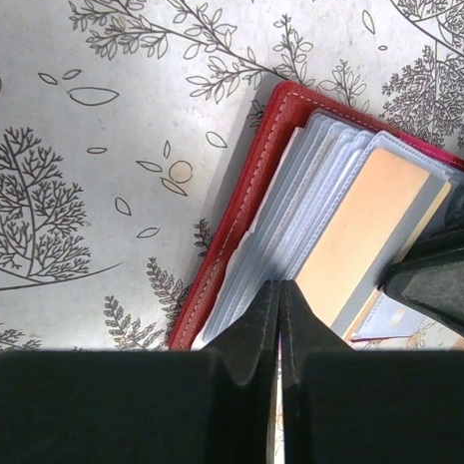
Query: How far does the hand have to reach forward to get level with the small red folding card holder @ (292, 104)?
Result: around 3 cm
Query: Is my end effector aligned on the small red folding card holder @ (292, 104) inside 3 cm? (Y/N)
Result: N
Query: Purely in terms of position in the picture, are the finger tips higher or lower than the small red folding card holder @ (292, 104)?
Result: lower
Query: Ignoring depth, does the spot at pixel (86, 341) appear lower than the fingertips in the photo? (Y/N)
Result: Y
